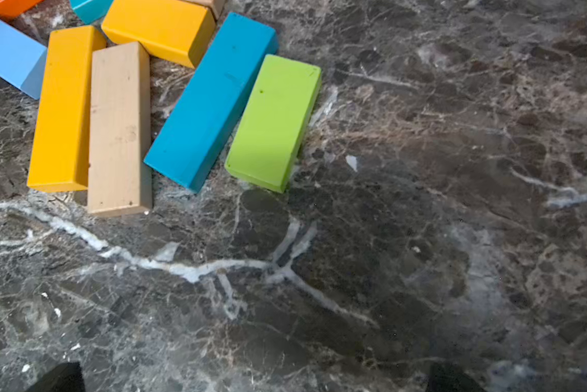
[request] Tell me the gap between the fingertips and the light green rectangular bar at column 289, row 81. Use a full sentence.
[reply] Measured from the fingertips, the light green rectangular bar at column 289, row 81 is 0.125 meters away.
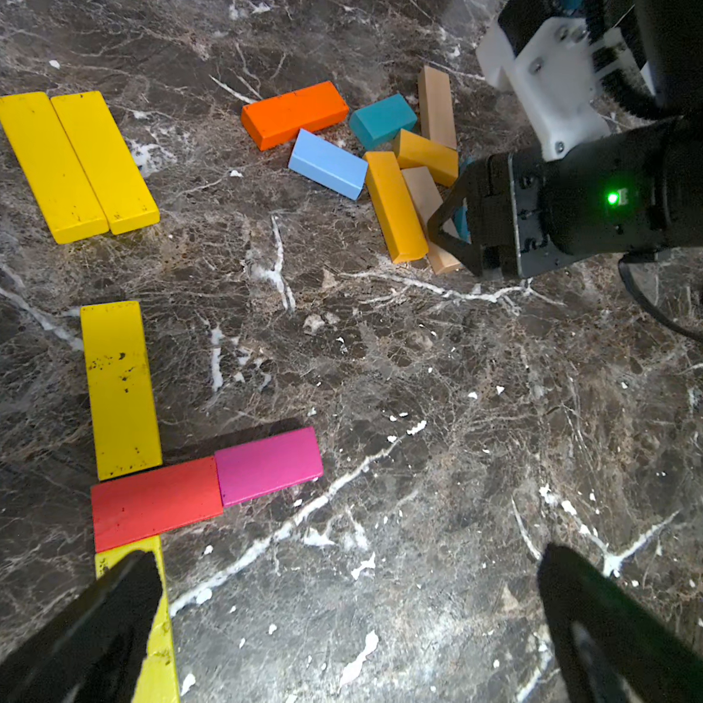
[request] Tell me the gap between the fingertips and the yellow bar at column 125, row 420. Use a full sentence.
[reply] Measured from the fingertips, the yellow bar at column 125, row 420 is 0.163 meters away.
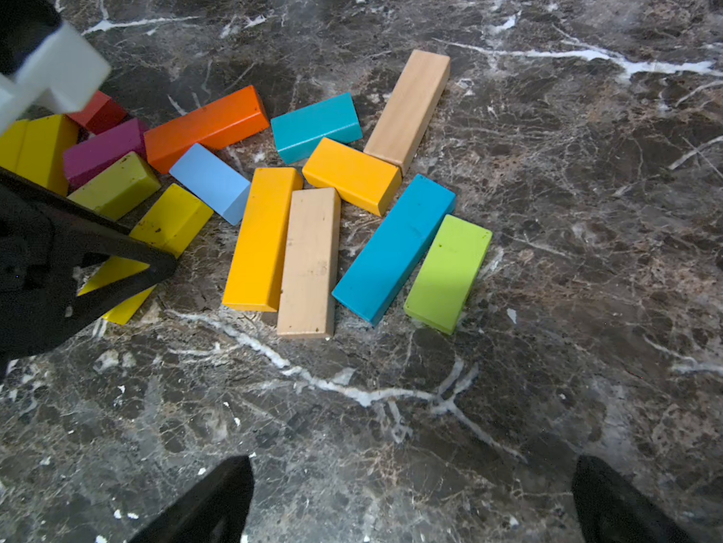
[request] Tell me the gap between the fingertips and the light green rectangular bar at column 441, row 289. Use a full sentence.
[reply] Measured from the fingertips, the light green rectangular bar at column 441, row 289 is 0.101 meters away.
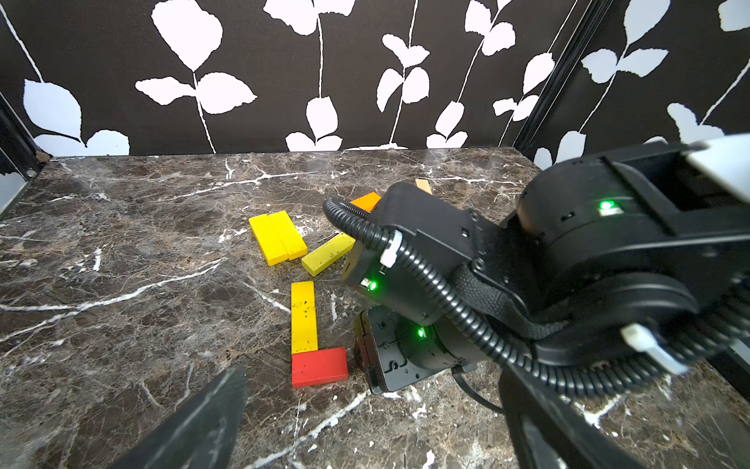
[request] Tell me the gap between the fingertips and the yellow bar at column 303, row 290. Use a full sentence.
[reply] Measured from the fingertips, the yellow bar at column 303, row 290 is 0.272 meters away.
